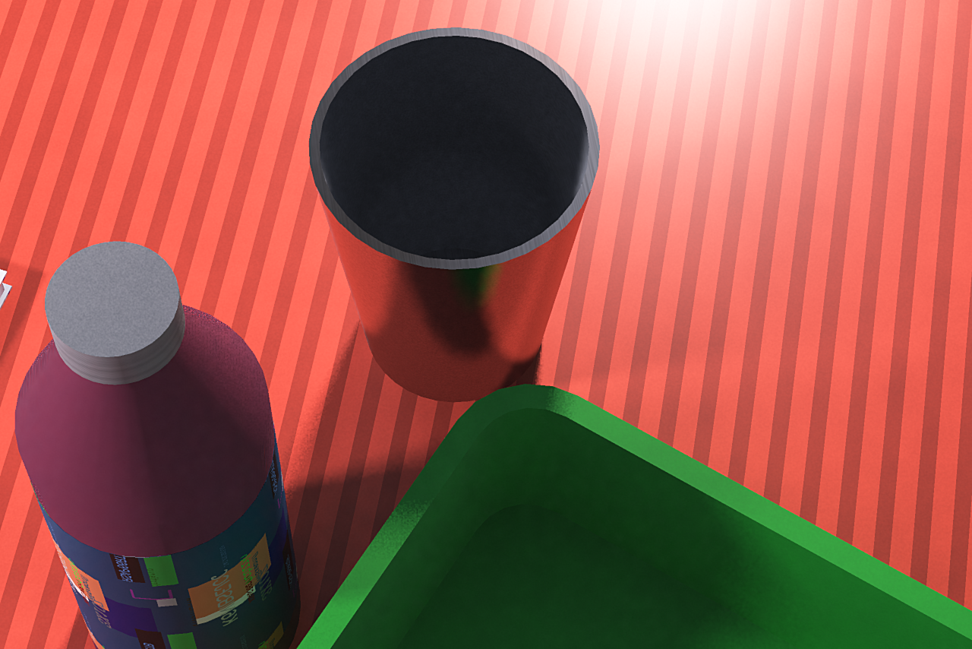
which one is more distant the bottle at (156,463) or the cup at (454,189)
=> It's the cup.
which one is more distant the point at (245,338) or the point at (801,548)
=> It's the point at (245,338).
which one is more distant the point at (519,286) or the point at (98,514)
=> It's the point at (519,286).
